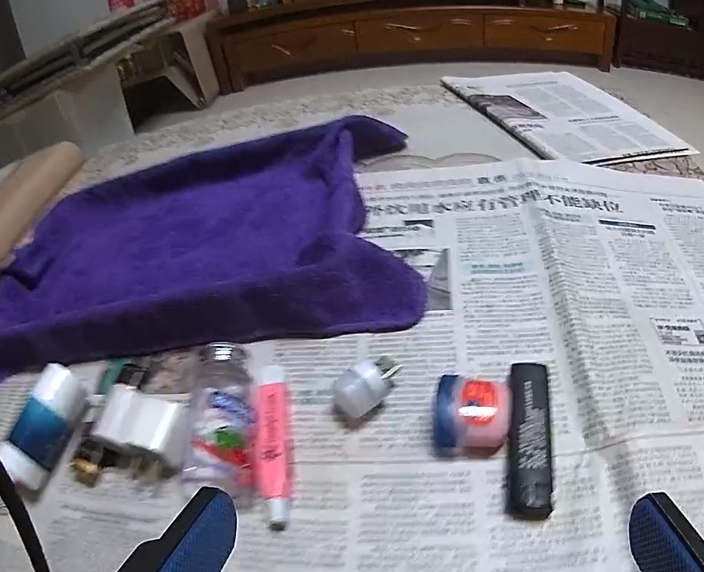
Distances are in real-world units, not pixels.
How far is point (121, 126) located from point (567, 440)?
6.135ft

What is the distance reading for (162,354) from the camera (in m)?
0.288

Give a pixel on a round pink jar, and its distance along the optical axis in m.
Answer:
[473, 414], 0.198 m

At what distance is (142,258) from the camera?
0.370 m

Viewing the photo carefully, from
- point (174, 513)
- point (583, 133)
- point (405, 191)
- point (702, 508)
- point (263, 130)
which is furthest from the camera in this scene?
point (263, 130)

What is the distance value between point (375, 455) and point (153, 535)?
0.122 meters

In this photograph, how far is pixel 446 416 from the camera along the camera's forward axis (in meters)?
0.202

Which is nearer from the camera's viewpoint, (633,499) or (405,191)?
(633,499)

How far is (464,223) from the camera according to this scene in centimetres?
33.3

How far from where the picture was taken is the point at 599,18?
165.8cm

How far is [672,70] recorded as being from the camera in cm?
178.5

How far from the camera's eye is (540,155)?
1.314 feet

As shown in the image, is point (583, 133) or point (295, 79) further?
point (295, 79)

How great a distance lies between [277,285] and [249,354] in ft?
0.152

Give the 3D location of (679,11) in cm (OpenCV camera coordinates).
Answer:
(159.1, -155.9, 172.9)

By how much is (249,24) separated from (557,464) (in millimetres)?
2245

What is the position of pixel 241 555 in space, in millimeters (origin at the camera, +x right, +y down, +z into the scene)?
(-55, 119, 185)

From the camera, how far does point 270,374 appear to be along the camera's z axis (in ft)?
0.807

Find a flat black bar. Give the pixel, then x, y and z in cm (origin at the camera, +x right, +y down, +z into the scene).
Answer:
(531, 443), at (7.9, 6.9, 19.0)
